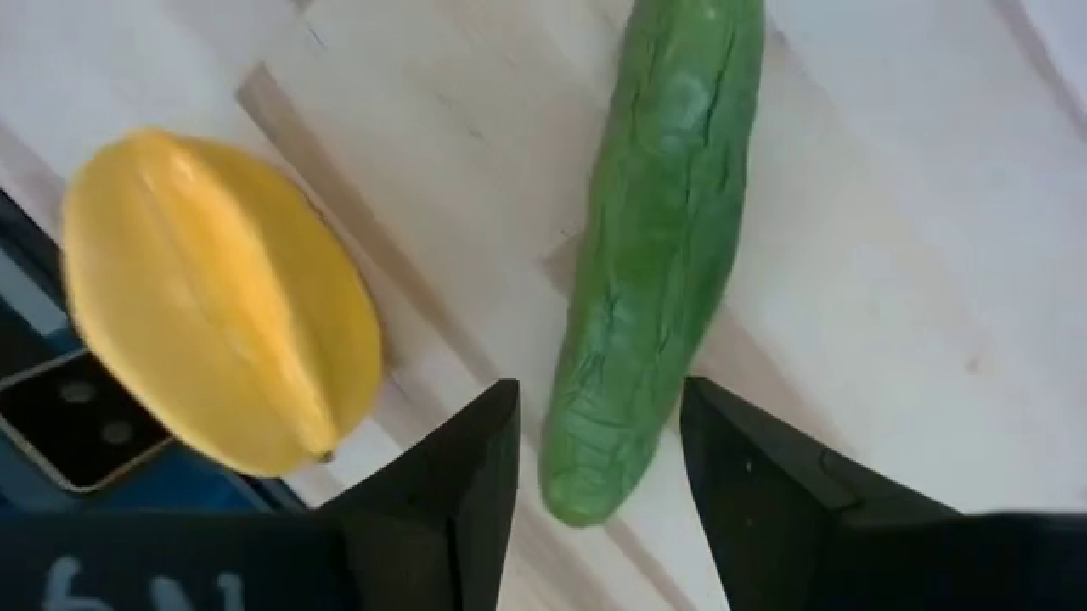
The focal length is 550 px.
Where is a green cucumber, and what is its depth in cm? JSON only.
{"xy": [656, 255], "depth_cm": 12.9}
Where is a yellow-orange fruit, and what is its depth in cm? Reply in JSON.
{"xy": [219, 306], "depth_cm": 14.2}
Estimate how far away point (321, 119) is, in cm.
17.2
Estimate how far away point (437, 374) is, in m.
0.197
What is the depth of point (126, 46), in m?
0.177
